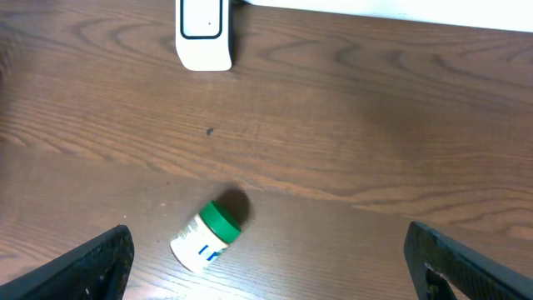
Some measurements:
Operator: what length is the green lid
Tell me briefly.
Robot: Estimated 62 millimetres.
